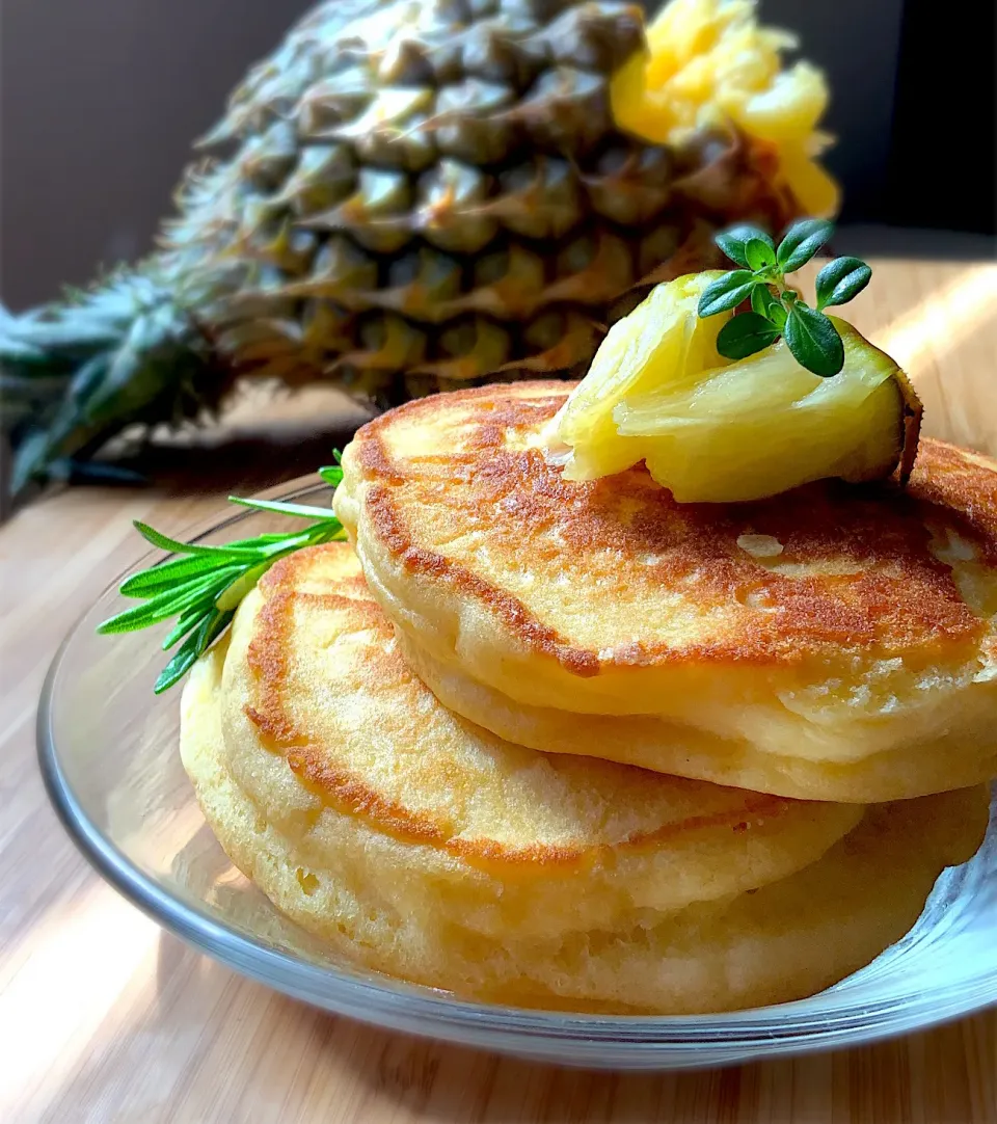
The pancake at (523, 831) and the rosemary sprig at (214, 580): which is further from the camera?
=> The rosemary sprig.
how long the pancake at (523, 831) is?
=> Around 9.3 cm.
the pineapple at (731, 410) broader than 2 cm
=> Yep.
